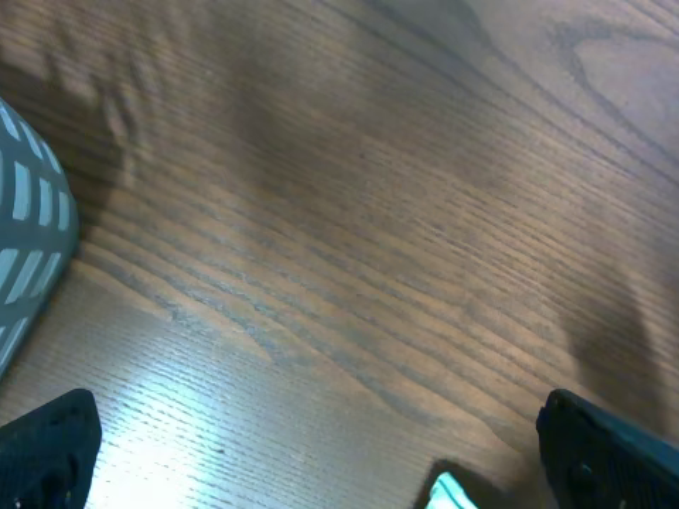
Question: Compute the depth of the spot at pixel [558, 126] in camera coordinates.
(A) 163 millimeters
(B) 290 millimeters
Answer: B

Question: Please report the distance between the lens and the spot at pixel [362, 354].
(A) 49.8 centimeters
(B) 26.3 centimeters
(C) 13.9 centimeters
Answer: B

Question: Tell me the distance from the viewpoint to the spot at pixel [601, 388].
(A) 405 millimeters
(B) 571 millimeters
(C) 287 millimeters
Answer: C

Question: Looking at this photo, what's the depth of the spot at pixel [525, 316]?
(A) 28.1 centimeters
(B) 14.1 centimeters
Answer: A

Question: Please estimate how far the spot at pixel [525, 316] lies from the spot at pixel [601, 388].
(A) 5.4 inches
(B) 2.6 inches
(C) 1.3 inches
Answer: B

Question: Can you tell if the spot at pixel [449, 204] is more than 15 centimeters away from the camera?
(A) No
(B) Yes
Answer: B

